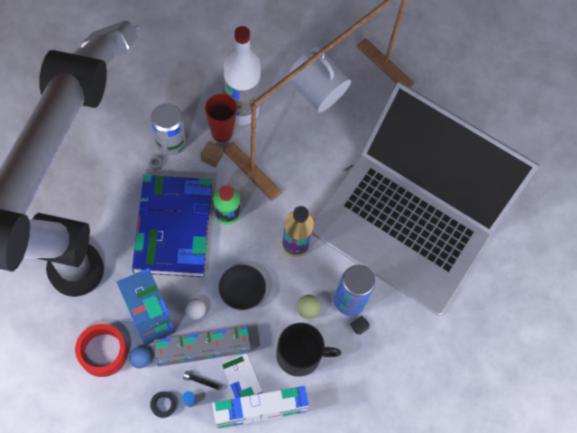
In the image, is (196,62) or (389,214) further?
(196,62)

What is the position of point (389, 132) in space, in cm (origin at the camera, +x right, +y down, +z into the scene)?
(21.7, -18.0, 173.4)

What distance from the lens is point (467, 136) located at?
1652mm

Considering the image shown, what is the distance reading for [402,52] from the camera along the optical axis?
1919 millimetres

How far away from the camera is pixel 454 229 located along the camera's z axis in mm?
1744

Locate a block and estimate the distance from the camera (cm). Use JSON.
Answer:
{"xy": [212, 154], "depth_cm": 175.3}

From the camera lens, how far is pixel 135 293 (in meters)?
1.488

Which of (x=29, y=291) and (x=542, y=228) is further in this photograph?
(x=542, y=228)

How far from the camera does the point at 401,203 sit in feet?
5.771

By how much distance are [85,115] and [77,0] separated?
0.313 metres

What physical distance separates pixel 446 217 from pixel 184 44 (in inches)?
28.52

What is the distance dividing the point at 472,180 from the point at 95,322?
2.721 ft

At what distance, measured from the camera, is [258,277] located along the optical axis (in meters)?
1.677

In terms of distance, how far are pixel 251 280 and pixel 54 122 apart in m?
0.559

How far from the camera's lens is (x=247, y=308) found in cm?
164.1

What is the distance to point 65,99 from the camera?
1348mm

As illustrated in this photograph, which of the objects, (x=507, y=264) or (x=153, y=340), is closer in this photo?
(x=153, y=340)

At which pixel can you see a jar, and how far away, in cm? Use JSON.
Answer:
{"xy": [354, 290], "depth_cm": 154.1}

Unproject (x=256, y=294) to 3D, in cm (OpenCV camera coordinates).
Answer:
(-6.6, 16.1, 167.2)
